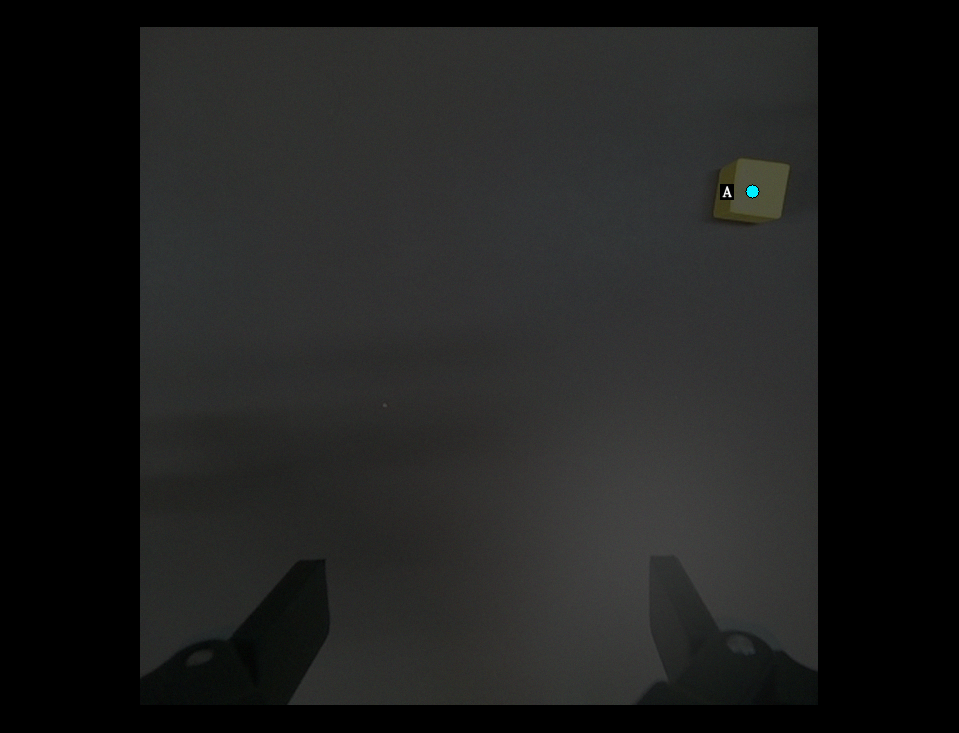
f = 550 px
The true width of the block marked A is 6.4 centimeters.
